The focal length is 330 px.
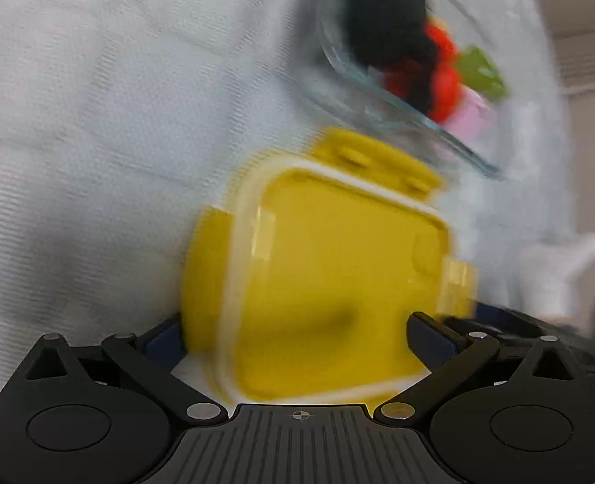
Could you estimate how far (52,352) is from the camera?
0.074 meters

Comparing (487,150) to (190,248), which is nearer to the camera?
(190,248)

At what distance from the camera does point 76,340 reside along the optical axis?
10.6 centimetres

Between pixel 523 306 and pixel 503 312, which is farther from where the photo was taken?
pixel 523 306

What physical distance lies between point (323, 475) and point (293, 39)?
0.615 ft

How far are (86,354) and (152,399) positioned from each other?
0.109ft

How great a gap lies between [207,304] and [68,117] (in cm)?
9.6

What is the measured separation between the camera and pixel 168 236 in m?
0.127

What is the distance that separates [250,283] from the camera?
0.139 m

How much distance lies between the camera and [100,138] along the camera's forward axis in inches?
4.33

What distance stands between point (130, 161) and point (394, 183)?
141 millimetres

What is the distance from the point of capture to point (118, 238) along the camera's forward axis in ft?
0.381

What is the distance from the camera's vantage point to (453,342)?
10.1 centimetres

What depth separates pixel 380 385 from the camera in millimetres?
172

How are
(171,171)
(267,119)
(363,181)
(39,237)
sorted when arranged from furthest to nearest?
(363,181)
(267,119)
(171,171)
(39,237)

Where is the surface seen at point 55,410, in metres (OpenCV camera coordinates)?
(-0.052, 0.037, 0.050)

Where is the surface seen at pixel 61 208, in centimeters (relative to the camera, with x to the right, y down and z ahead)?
(-9.1, -1.2, 10.3)

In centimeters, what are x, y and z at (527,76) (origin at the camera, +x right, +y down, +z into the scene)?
(35.6, -25.4, 37.1)

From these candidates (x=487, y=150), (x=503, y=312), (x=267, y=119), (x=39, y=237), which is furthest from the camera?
(x=487, y=150)

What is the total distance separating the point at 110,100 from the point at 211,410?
4.71 inches

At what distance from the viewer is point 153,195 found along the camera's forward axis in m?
0.124

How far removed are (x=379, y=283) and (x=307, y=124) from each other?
0.304 feet
